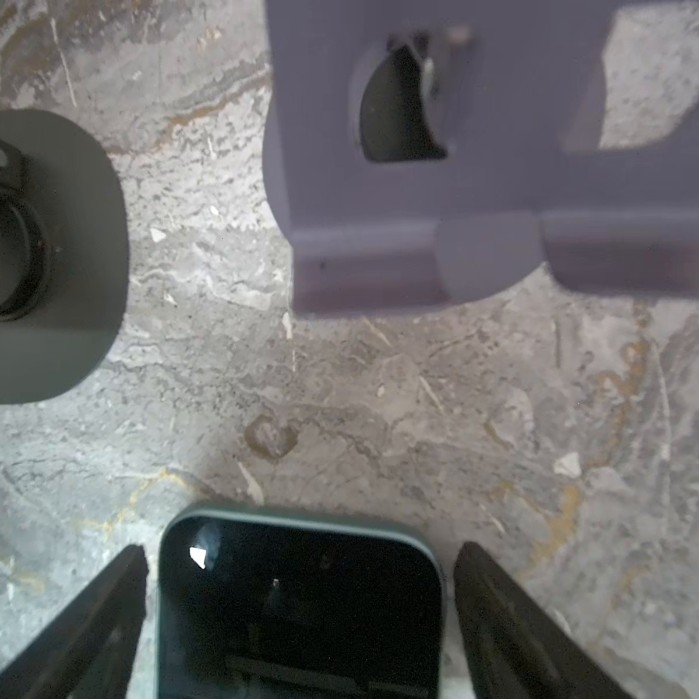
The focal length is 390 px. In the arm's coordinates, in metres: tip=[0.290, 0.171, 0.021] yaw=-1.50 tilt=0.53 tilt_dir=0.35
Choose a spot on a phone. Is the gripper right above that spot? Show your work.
Phone: at (301, 603)
Where the gripper would land: (307, 566)
Error right in the picture ~ -0.002 m
Error up in the picture ~ -0.010 m
Picture right, in the arm's axes = (cos(yaw), sin(yaw)) = (cos(-1.50), sin(-1.50)) = (0.071, -0.997)
Picture up, in the arm's axes = (-sin(yaw), cos(yaw)) = (0.997, 0.071)
Move = error right * picture right + error up * picture up = -0.002 * (0.071, -0.997) + (-0.010) * (0.997, 0.071) = (-0.010, 0.001) m
Target = tip + move = (0.290, 0.171) + (-0.010, 0.001) = (0.280, 0.172) m
Length of the move = sqrt((-0.010)**2 + 0.001**2) = 0.010 m
Lined up (within 0.02 m)? 0.010 < 0.02, so yes
